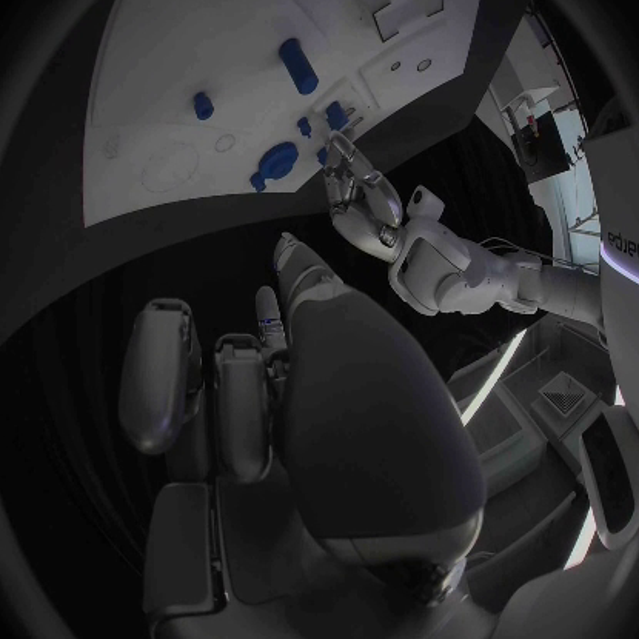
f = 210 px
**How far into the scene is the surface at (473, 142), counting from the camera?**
~37.6in.

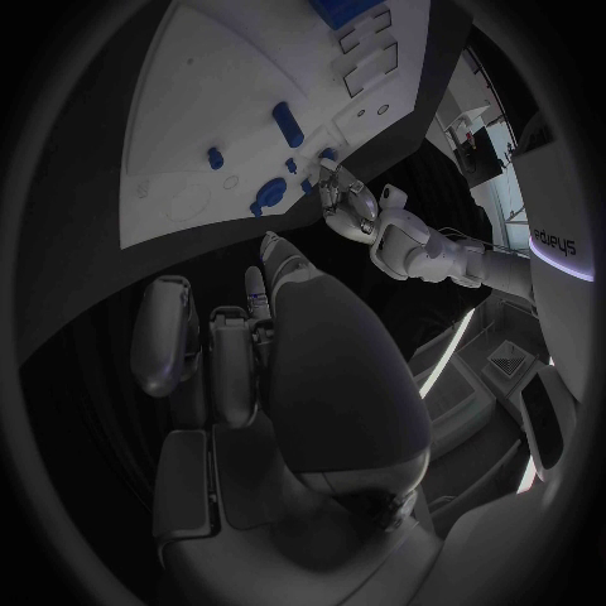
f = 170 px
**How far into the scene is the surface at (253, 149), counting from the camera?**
~6.2in.

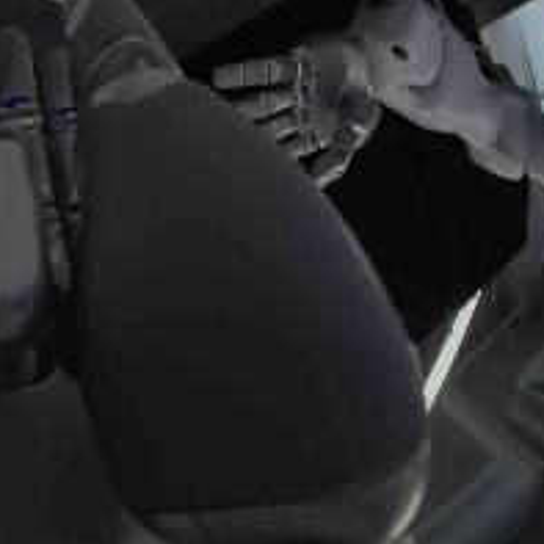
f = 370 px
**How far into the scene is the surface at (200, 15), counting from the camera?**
~19.0in.

